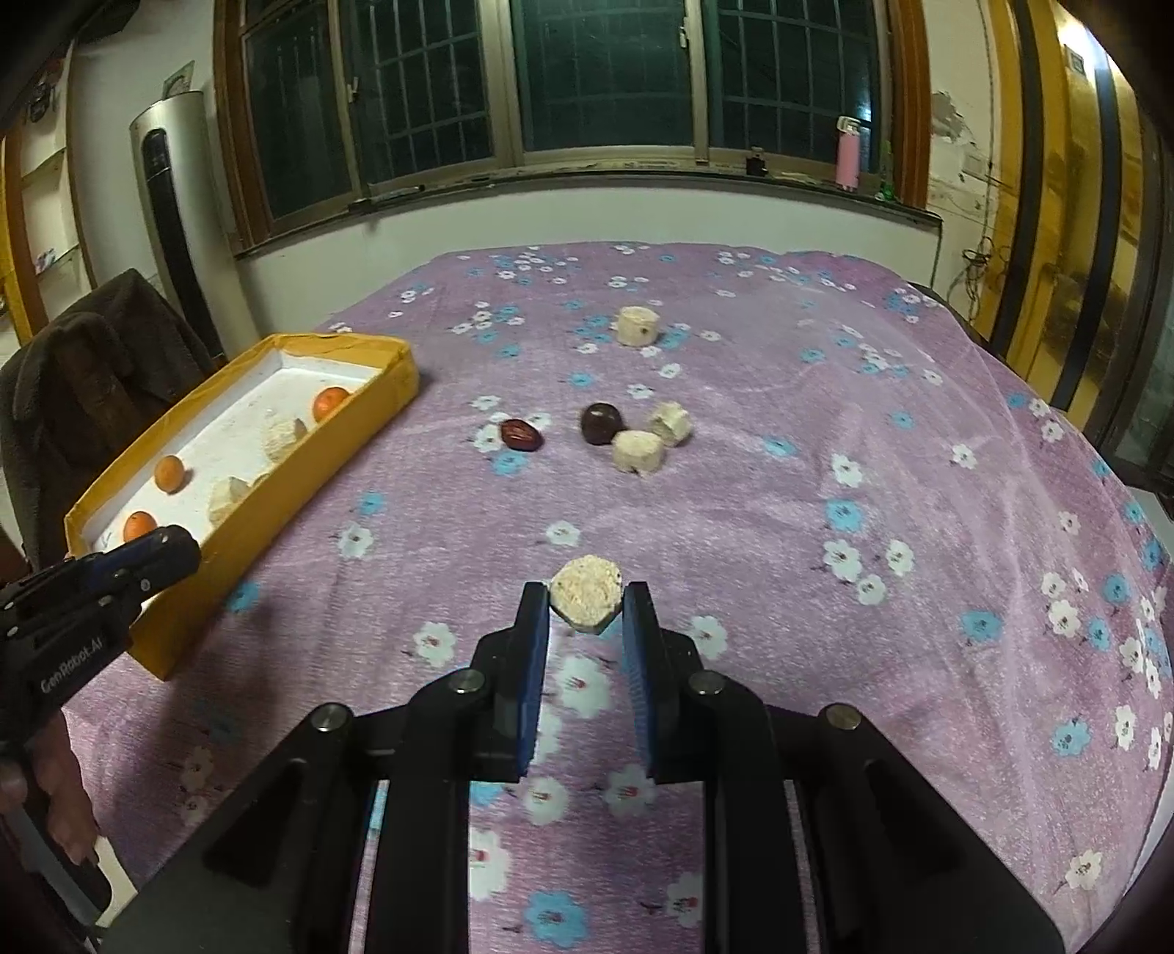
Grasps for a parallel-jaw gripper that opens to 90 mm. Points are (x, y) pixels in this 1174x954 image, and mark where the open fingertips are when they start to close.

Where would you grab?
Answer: [[500, 456], [536, 425]]

